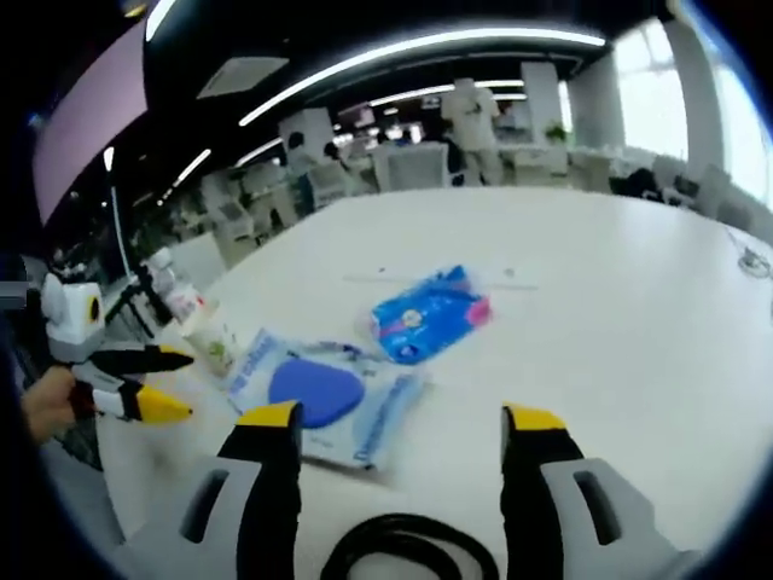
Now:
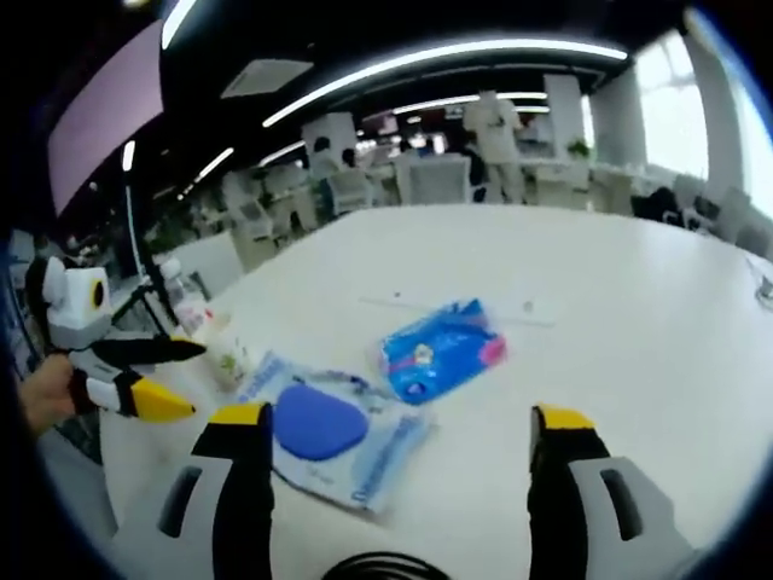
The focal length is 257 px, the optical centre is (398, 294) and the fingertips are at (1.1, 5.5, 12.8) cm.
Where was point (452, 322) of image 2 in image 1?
[438, 287]
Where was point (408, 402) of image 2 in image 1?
[402, 363]
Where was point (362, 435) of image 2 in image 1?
[359, 399]
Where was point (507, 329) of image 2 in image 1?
[491, 293]
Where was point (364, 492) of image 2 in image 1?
[365, 451]
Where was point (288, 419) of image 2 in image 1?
[284, 392]
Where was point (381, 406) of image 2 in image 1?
[374, 369]
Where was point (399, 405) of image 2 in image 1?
[392, 366]
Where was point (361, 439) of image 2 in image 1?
[358, 402]
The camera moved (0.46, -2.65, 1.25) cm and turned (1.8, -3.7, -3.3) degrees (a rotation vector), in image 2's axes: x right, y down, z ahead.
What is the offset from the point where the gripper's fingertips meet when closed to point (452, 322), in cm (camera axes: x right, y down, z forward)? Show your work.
Same point in image 1: (438, 287)
Lens distortion: small
With the camera's turn undone = (438, 287) rotated by (-1.8, 3.7, 3.3) degrees = (455, 298)
Disparity in y = 298 - 322 = -24 px
Pixels from centre = 298 - 294 = 4 px
Depth = (focal length · move down - pixels from centre · move ahead) / disparity = (257 · (-2.65) - 4 · 1.25) / (-24) = (-681.05 - 5) / (-24) = -686.05 / (-24) = 28.6 cm
Right of the camera = (x - centre x) · depth / focal length = (452 - 398) · 28.6 / 257 = 6.0 cm
Down from the camera = (y - centre y) · depth / focal length = (322 - 294) · 28.6 / 257 = 3.1 cm
Offset = (right, down, depth) - fingertips = (6.0, 3.1, 28.6) - (1.1, 5.5, 12.8) = (4.9, -2.4, 15.8) cm
Would the fingertips close on that exact spot? no
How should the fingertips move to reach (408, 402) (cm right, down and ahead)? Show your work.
Same point in image 1: (402, 363)
Lens distortion: too large to triangulate
Depth by eye ≈ 22.4 cm
Right of the camera ≈ 0.9 cm
Down from the camera ≈ 10.1 cm
Offset = (right, down, depth) - fingertips = (0.9, 10.1, 22.4) - (1.1, 5.5, 12.8) = (-0.2, 4.6, 9.6) cm
Would the fingertips close on that exact spot? no
